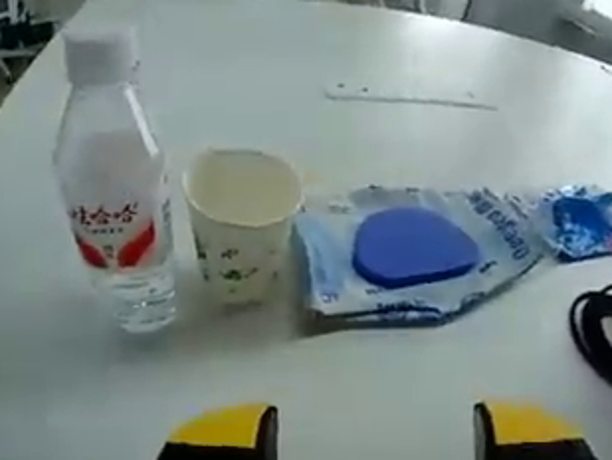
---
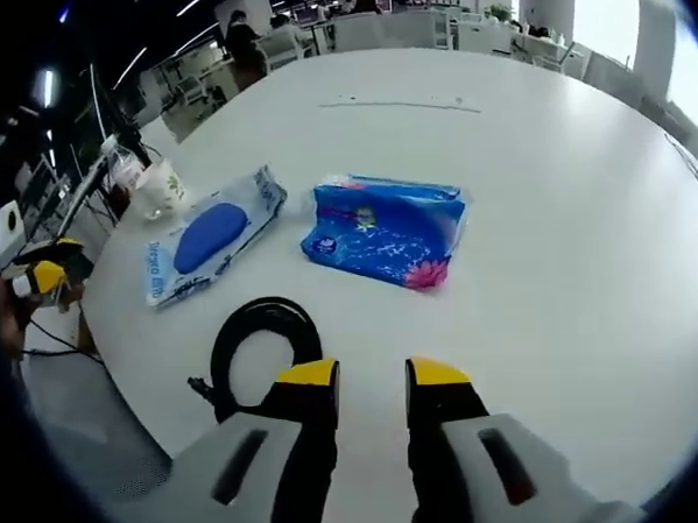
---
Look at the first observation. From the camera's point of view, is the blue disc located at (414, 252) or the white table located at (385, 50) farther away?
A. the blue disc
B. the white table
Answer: B
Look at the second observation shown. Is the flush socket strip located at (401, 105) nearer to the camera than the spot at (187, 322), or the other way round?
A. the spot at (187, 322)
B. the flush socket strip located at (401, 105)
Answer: A
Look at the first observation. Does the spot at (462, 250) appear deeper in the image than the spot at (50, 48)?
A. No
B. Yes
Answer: A
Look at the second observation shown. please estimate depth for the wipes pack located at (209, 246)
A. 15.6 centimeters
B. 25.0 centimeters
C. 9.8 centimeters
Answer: B
